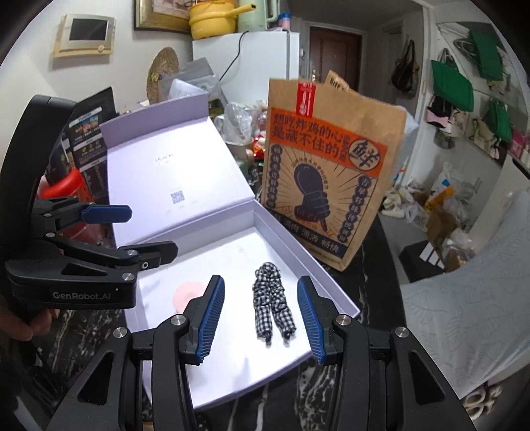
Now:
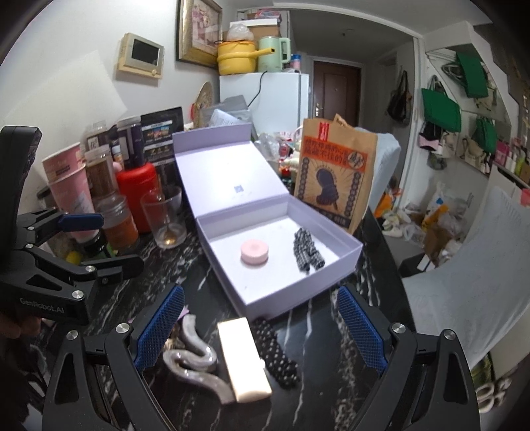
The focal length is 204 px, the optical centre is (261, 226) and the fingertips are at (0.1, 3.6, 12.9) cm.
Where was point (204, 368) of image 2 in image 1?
out of view
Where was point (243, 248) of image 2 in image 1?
[176, 299]
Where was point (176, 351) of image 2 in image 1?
out of view
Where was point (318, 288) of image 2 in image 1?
[281, 369]
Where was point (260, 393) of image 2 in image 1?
out of view
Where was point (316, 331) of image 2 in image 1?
[268, 430]
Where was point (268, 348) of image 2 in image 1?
out of view
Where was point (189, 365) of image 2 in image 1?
out of view
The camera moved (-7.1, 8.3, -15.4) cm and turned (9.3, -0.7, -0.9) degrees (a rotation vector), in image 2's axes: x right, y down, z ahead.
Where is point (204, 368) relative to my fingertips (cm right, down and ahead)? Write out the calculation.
Match in image 1: out of view, so can't triangulate
Depth ≈ 17.9 cm
Right of the camera ≈ -6.2 cm
Down from the camera ≈ 15.7 cm
Offset = (right, down, depth) − fingertips = (-6.2, 15.7, 17.9) − (0.1, 3.6, 12.9) = (-6.3, 12.1, 5.0) cm
Between the fingers? no
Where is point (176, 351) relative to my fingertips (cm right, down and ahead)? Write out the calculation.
Match in image 1: out of view, so can't triangulate
Depth ≈ 18.9 cm
Right of the camera ≈ -9.8 cm
Down from the camera ≈ 14.5 cm
Offset = (right, down, depth) − fingertips = (-9.8, 14.5, 18.9) − (0.1, 3.6, 12.9) = (-9.9, 10.9, 6.0) cm
Between the fingers? no
